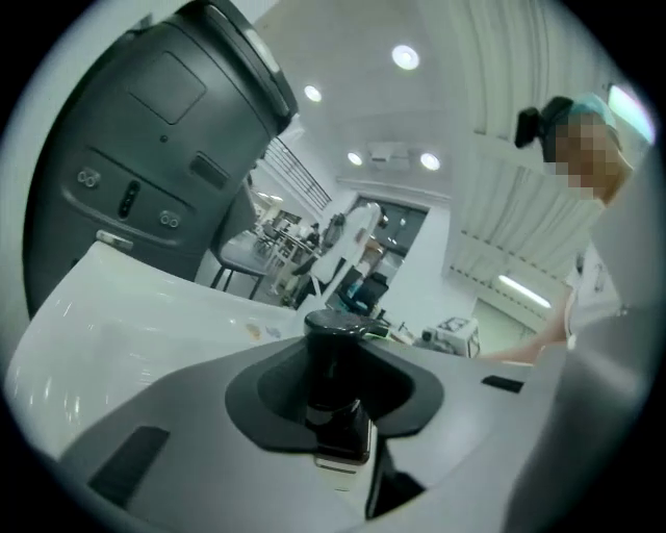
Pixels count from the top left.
The dispenser at pixel [335, 388] lies at roughly 0.10 m from the camera.
The spot at [364, 185] lies at roughly 6.11 m from the camera.
The spot at [395, 140] lies at roughly 3.68 m from the camera.
The spot at [428, 206] lies at roughly 4.64 m from the camera.
The spot at [190, 330] lies at roughly 0.18 m from the camera.
The spot at [416, 205] lies at roughly 4.93 m from the camera.
The actual distance between the dispenser at pixel [335, 388] and the spot at [412, 307] is close to 4.41 m.
Of the two, the spot at [412, 307] and the spot at [469, 231], the farther is the spot at [412, 307].
